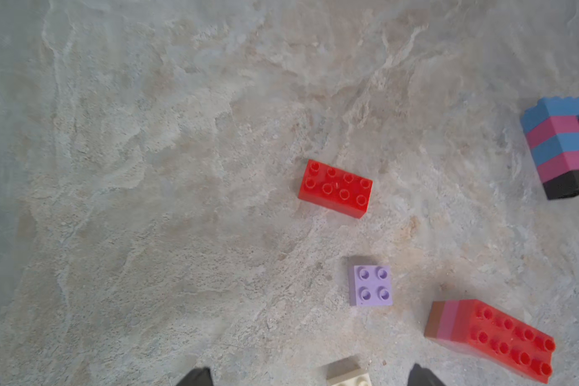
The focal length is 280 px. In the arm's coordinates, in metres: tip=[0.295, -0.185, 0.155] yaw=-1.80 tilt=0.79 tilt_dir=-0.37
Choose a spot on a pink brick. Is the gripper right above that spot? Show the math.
Pink brick: pixel (555, 125)
Going straight down, the gripper lands at: (286, 341)
Error right in the picture ~ 0.266 m
Error up in the picture ~ 0.187 m
Picture right, in the arm's axes = (cos(yaw), sin(yaw)) = (cos(-1.80), sin(-1.80)) = (-0.227, -0.974)
Picture up, in the arm's axes = (-sin(yaw), cos(yaw)) = (0.974, -0.227)
Move = error right * picture right + error up * picture up = 0.266 * (-0.227, -0.974) + 0.187 * (0.974, -0.227) = (0.122, -0.302) m
Goal = tip + move = (0.295, -0.185) + (0.122, -0.302) = (0.417, -0.487) m
Length of the move = sqrt(0.122**2 + (-0.302)**2) = 0.326 m
Lined up (within 0.02 m)? 0.326 >= 0.02, so no
